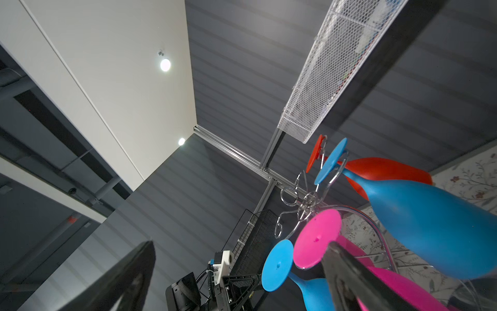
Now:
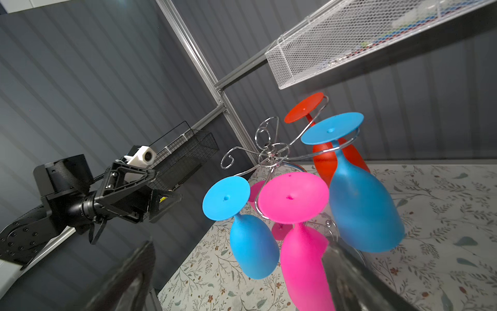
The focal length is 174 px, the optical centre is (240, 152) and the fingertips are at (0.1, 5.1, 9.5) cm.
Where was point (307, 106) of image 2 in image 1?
[316, 150]
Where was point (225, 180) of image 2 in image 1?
[275, 248]
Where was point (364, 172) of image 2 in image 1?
[393, 182]
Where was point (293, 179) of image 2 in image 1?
[318, 222]
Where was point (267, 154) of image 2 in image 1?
[301, 207]
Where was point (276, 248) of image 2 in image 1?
out of view
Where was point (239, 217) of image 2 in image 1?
[303, 284]
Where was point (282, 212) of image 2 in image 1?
[309, 256]
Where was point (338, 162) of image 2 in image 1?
[361, 185]
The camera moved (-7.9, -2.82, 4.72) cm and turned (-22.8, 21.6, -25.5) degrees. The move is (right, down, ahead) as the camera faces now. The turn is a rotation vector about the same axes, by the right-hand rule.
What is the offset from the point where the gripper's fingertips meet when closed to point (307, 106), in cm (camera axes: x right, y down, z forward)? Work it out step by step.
In image 1: (316, 150)
Lens distortion: small
Without the rotation = (316, 150) rotated by (22.8, -21.6, 25.5) degrees = (258, 100)
Disparity in x = 258 - 307 = -49 px
Pixels from centre = 258 - 240 = 18 px
Depth = (focal length × move right - pixels from centre × move ahead) / disparity = (174 × (-7.9) - 18 × 4.72) / (-49) = (-1374.6 - 84.96) / (-49) = -1459.56 / (-49) = 29.8 cm
Right of the camera ≈ 11.5 cm
Down from the camera ≈ -7.3 cm
From the fingertips = (right, down, depth) - fingertips = (11.5, -7.3, 29.8) - (0.1, 5.1, 9.5) = (11.4, -12.4, 20.3) cm
Between the fingers? no
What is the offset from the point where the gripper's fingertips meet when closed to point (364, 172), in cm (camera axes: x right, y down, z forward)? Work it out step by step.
In image 1: (393, 182)
Lens distortion: small
Without the rotation = (393, 182) rotated by (22.8, -21.6, 25.5) degrees = (293, 151)
Disparity in x = 293 - 364 = -71 px
Pixels from centre = 293 - 240 = 53 px
Depth = (focal length × move right - pixels from centre × move ahead) / disparity = (174 × (-7.9) - 53 × 4.72) / (-71) = (-1374.6 - 250.16) / (-71) = -1624.76 / (-71) = 22.9 cm
Right of the camera ≈ 16.3 cm
Down from the camera ≈ 2.4 cm
From the fingertips = (right, down, depth) - fingertips = (16.3, 2.4, 22.9) - (0.1, 5.1, 9.5) = (16.2, -2.7, 13.4) cm
Between the fingers? no
